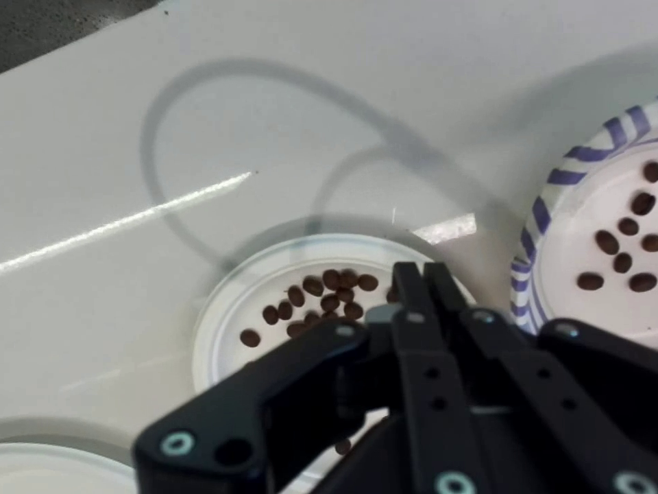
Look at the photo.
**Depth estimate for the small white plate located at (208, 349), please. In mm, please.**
246 mm.

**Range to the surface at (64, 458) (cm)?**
27.6 cm.

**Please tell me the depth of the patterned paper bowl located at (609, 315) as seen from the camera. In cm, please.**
23.6 cm.

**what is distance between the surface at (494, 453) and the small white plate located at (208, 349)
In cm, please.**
18.3 cm.

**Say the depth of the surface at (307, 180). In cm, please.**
22.8 cm.

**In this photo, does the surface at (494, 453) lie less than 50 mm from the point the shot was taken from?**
No.

